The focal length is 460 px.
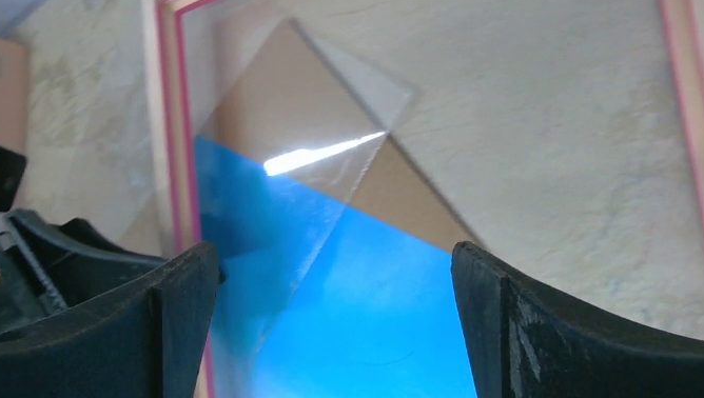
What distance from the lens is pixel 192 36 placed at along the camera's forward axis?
14.90 inches

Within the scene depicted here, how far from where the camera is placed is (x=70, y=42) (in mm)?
475

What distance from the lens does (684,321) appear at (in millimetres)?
209

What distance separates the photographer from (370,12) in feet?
0.967

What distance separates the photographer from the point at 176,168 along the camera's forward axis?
1.105ft

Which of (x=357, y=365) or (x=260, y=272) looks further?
(x=260, y=272)

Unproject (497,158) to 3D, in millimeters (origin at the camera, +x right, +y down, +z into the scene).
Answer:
(79, -22, 252)

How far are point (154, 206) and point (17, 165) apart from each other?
0.380 feet

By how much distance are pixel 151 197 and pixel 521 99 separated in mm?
310

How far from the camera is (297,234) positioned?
0.314 m

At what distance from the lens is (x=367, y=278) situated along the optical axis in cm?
28.7

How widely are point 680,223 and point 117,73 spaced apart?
45.3cm

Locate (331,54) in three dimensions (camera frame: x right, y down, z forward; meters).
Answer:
(-0.014, -0.097, 0.308)

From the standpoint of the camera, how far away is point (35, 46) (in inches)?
20.19

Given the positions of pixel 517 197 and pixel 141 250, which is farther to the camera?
pixel 141 250

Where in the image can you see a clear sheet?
(327, 101)

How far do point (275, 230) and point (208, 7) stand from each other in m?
0.195

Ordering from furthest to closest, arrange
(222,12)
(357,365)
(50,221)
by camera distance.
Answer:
1. (50,221)
2. (222,12)
3. (357,365)
